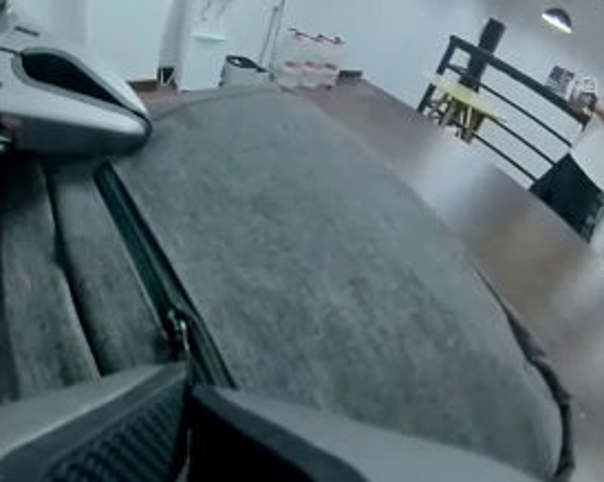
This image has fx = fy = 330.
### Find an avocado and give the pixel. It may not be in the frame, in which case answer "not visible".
not visible

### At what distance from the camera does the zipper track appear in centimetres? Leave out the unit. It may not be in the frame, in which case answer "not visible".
15.4

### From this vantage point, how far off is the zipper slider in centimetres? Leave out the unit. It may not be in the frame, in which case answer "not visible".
12.2

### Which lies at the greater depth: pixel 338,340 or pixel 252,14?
pixel 252,14

